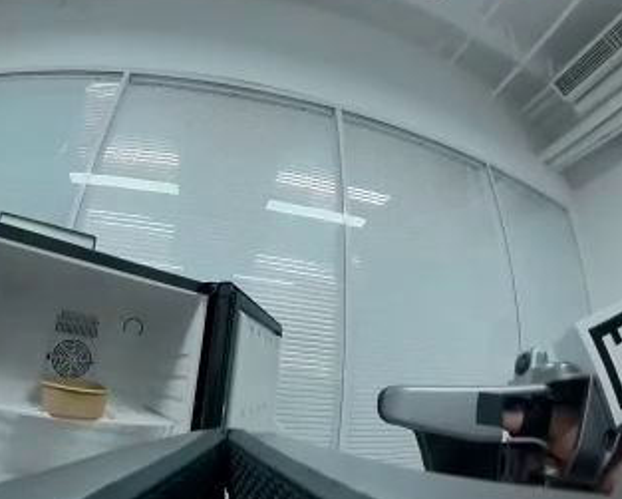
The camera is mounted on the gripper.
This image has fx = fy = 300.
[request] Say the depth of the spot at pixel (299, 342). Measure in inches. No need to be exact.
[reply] 42
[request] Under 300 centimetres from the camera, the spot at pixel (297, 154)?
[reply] Yep
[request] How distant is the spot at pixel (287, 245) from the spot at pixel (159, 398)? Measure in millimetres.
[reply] 792
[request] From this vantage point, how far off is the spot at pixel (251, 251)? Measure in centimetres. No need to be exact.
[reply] 113
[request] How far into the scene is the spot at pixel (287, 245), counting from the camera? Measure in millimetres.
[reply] 1194
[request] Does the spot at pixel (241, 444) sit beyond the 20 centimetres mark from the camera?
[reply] Nope
